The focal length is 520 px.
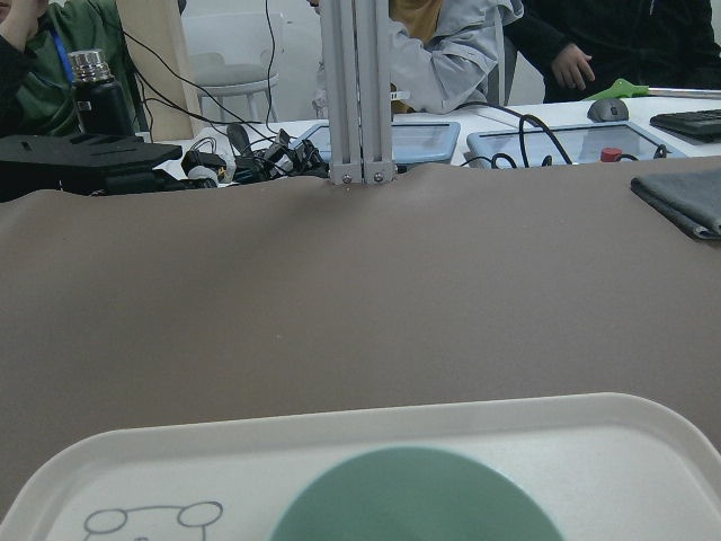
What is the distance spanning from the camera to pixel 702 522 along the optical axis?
0.21 meters

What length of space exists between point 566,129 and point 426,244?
629mm

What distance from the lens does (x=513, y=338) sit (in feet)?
1.06

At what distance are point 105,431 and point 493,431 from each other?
0.20m

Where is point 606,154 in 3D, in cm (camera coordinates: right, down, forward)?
(35.4, -17.1, 75.4)

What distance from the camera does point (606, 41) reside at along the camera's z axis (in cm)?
150.7

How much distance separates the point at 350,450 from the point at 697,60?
1.79m

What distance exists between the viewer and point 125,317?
0.37 meters

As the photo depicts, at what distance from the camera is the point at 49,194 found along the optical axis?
57.1 centimetres

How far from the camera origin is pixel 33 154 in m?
0.63

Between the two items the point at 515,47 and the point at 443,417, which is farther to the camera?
the point at 515,47

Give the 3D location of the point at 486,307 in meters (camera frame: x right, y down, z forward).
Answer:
(0.085, 0.023, 0.355)

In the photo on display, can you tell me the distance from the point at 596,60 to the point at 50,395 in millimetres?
1652

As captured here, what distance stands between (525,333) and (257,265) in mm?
214

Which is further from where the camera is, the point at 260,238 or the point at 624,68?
the point at 624,68

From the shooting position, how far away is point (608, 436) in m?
0.25

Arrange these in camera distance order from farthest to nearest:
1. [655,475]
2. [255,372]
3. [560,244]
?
[560,244] → [255,372] → [655,475]

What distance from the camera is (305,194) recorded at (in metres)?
0.55

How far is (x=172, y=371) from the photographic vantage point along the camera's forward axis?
317 millimetres

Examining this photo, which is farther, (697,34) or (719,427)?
(697,34)

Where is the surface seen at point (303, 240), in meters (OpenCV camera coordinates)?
(-0.050, -0.029, 0.456)

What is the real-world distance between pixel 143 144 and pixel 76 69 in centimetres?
18.3

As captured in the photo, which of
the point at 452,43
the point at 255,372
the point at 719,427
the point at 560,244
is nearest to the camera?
the point at 719,427
